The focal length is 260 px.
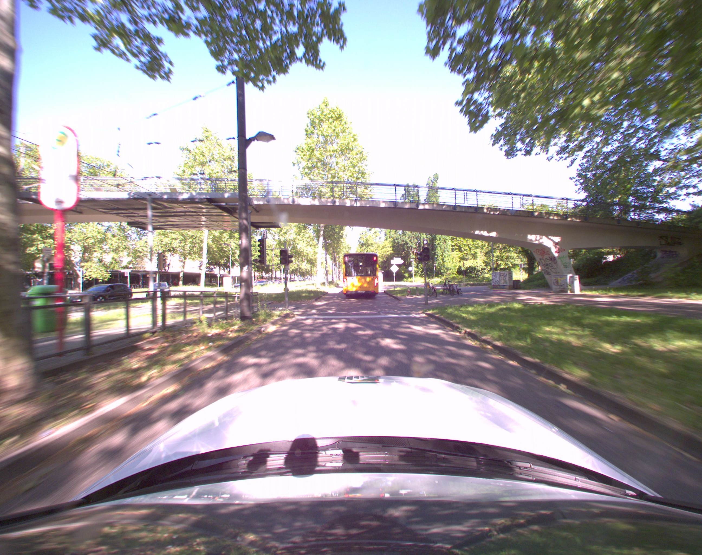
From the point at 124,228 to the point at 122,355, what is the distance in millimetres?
49519

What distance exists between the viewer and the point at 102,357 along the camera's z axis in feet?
14.1

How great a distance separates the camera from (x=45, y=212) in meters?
13.8

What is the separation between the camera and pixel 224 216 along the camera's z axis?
1454 centimetres

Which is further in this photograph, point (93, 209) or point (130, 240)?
point (130, 240)

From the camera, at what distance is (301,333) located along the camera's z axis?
24.0 feet

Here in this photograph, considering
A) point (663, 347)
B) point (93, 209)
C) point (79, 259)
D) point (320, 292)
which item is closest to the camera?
point (663, 347)

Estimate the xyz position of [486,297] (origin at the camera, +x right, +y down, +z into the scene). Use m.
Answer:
(7.35, 1.20, 14.78)

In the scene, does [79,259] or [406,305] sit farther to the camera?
[79,259]

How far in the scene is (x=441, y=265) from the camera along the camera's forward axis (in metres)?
49.6

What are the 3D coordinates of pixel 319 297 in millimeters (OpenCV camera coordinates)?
(-2693, 1583, 19395)

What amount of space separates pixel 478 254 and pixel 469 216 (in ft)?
144

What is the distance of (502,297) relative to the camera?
14.1 meters

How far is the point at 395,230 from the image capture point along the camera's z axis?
17022mm

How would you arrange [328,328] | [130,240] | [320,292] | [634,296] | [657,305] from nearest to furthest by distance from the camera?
[328,328] → [657,305] → [634,296] → [320,292] → [130,240]

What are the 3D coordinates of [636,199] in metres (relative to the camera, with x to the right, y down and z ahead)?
(23.94, -6.45, 22.42)

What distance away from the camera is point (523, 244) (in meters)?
17.3

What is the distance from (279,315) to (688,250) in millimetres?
25985

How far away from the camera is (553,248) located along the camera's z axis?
53.6 feet

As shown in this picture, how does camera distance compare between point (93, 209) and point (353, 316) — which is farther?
point (93, 209)

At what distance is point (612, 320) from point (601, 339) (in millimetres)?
2022

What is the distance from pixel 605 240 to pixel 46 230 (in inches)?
2418

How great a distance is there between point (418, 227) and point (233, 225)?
463 inches
